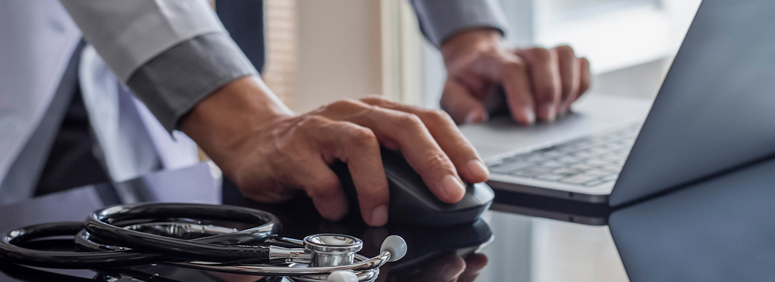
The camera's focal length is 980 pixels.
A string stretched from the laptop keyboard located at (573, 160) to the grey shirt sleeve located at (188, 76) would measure thirteen inches.
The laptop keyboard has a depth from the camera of thirty-two inches.
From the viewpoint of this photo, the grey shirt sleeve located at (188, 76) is thirty-one inches away.
